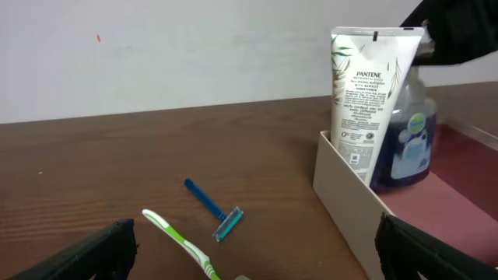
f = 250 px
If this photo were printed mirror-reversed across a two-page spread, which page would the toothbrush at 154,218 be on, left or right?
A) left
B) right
B)
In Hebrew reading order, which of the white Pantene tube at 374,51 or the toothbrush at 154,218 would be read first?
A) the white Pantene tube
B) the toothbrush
A)
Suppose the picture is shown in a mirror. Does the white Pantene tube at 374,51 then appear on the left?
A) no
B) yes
B)
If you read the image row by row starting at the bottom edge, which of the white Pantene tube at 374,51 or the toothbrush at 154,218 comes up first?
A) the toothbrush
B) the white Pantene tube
A)
